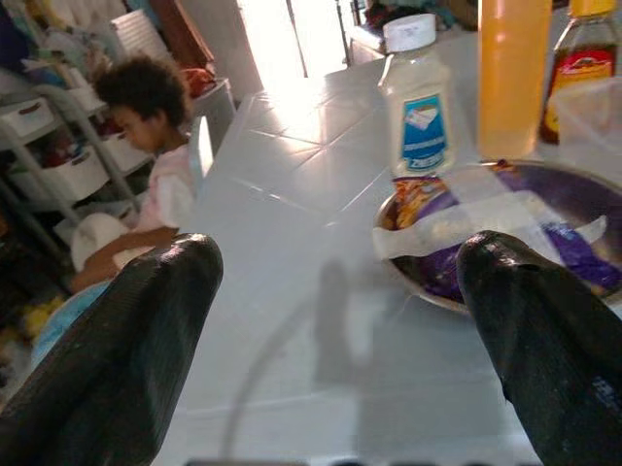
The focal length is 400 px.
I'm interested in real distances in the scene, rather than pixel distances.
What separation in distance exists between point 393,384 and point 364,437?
3.2 cm

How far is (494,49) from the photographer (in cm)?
32.3

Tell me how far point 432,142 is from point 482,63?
79mm

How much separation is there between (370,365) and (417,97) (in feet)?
0.723

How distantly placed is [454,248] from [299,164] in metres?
0.277

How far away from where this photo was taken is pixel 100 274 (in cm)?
107.1

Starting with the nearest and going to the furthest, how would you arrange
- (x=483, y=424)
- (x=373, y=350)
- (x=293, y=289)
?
1. (x=483, y=424)
2. (x=373, y=350)
3. (x=293, y=289)

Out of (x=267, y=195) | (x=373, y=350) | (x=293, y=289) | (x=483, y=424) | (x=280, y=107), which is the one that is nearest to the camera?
(x=483, y=424)

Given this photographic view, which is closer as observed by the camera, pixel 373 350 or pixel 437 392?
pixel 437 392

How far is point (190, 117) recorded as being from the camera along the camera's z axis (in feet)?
3.410

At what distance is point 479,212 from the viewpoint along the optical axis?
0.843ft

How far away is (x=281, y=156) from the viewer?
51.7 cm

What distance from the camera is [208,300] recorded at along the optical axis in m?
0.095

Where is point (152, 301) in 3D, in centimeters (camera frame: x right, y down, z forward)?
(-2.8, 1.2, 6.7)

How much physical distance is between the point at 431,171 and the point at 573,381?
31.6cm

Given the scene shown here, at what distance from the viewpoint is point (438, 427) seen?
0.194 m

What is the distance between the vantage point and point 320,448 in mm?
200

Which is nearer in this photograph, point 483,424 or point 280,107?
point 483,424

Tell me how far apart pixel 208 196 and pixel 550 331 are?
1.468 feet

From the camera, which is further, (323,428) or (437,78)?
(437,78)

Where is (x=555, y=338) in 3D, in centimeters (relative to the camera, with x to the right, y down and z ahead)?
(3.9, 1.7, 6.3)

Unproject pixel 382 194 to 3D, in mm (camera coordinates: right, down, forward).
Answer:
(64, -37, 376)

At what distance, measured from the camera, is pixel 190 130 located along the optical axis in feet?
3.460
